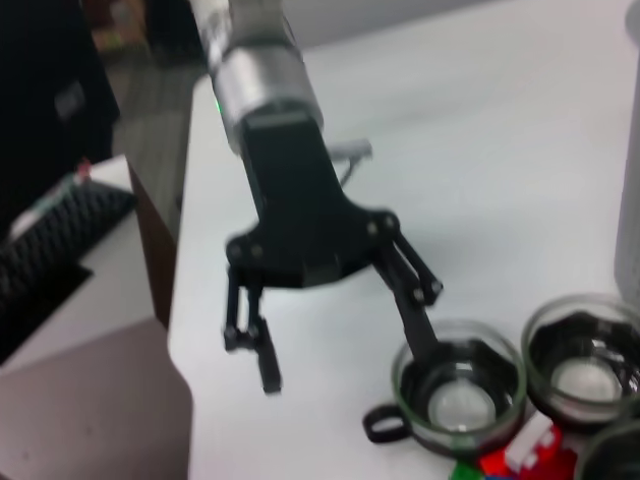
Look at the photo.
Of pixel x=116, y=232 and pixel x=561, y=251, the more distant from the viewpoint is pixel x=116, y=232.
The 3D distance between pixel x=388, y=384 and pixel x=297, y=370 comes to 64 mm.
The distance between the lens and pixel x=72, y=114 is 846 mm.
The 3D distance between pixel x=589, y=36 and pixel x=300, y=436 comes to 466 mm.
